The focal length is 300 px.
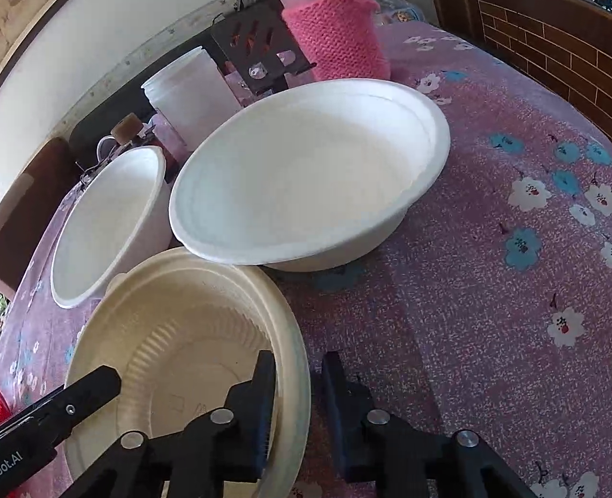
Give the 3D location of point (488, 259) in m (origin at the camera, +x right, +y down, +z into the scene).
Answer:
(0.090, 0.003, 0.126)

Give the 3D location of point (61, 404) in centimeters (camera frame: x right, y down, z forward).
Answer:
(-11.4, 6.8, 8.7)

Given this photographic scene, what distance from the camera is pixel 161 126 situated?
0.280 metres

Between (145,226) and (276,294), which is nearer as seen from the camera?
(276,294)

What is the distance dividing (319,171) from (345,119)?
0.131 ft

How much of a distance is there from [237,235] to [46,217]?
1657 millimetres

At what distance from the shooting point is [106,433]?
109 mm

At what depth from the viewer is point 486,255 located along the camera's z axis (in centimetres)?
12.7

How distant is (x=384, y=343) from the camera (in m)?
0.124

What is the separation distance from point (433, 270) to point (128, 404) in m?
0.181

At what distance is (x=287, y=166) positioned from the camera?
19.3 cm

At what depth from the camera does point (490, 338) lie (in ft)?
0.349

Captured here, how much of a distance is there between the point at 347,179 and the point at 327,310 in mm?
82

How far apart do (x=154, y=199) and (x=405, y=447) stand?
7.31 inches

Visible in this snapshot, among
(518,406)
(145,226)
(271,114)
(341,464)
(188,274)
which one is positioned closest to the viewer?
(341,464)

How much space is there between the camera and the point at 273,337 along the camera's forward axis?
0.096 meters

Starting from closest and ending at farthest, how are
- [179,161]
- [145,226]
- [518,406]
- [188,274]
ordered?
[518,406], [188,274], [145,226], [179,161]

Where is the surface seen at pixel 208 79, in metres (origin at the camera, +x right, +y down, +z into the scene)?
(-0.099, -0.181, 0.263)

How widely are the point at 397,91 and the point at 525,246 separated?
0.108 m

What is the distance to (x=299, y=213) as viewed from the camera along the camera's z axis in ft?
0.578

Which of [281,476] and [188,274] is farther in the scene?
[188,274]

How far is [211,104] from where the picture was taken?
0.911 ft

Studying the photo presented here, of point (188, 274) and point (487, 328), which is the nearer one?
point (487, 328)
